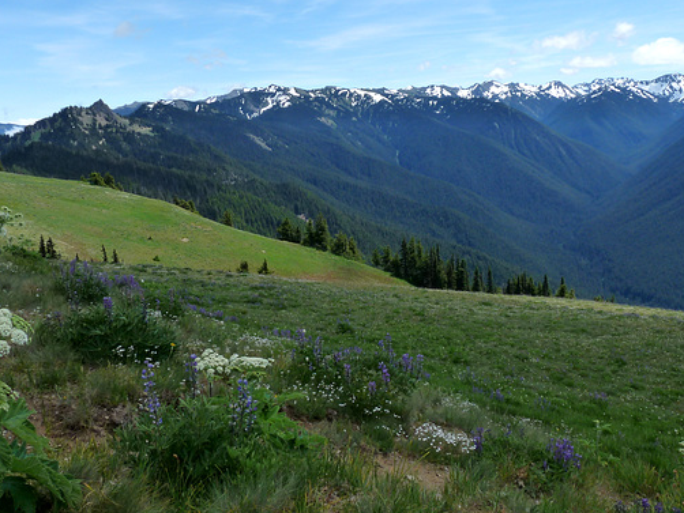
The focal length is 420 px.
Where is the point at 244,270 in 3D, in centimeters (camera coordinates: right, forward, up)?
(-1445, 6359, -205)

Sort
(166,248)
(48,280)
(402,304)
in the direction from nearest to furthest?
(48,280) → (402,304) → (166,248)

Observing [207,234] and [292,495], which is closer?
[292,495]

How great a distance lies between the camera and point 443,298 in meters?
37.3

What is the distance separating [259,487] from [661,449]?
10.3 m

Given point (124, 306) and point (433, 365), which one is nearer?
point (124, 306)

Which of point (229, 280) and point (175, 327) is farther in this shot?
point (229, 280)

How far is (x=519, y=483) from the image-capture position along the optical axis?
506 cm

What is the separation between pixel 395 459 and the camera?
534 centimetres

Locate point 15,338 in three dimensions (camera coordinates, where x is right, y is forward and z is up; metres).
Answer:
(-1.92, 2.57, -0.48)

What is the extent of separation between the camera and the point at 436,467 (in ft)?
18.1

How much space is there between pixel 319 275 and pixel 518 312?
47.8 metres

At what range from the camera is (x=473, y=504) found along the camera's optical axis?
4061mm

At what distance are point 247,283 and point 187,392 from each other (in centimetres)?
2613

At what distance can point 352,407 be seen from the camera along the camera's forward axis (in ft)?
22.5

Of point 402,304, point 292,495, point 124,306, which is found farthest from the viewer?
point 402,304

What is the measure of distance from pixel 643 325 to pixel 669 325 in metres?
2.25

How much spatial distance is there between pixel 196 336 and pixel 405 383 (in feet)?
14.7

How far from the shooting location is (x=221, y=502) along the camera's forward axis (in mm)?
3370

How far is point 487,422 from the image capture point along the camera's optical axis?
7.42 metres

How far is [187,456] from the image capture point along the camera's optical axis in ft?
12.7

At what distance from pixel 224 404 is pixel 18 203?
250 feet

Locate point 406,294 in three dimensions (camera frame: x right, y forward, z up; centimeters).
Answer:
(595, 3873, -351)
